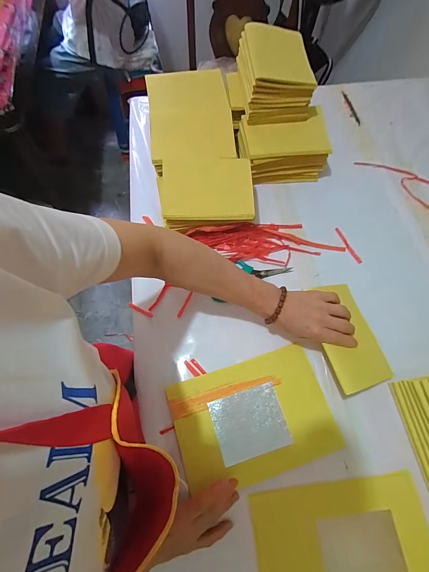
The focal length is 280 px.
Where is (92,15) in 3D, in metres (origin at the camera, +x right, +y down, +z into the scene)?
(-0.507, -1.119, 1.159)

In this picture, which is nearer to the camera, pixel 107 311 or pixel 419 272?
pixel 419 272

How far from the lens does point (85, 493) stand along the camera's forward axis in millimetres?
187

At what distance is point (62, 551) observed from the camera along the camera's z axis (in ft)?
0.553

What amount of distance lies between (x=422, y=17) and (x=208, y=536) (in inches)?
87.42

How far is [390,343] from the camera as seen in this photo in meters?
0.474

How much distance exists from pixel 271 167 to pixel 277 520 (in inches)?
22.96

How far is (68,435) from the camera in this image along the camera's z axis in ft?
0.596

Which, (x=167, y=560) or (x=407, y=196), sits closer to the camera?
(x=167, y=560)

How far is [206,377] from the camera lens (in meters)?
0.438

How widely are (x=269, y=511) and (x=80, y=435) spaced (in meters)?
0.324

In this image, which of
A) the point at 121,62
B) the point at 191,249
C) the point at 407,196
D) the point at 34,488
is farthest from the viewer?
the point at 121,62

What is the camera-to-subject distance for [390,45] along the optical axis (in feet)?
4.987

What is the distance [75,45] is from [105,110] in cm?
43.7

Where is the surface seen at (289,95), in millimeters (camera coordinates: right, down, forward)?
(138, -352, 516)

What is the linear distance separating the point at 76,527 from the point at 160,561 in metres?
0.257

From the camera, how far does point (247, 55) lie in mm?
589

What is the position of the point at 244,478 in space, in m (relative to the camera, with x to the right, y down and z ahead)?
(0.042, 0.269, 0.392)

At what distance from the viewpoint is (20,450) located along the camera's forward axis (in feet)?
0.542

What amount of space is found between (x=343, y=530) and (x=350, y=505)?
1.21 inches

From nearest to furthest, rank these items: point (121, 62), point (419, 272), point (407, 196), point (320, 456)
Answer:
point (320, 456) → point (419, 272) → point (407, 196) → point (121, 62)

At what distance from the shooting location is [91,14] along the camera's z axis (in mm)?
1153

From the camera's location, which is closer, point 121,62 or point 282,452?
point 282,452
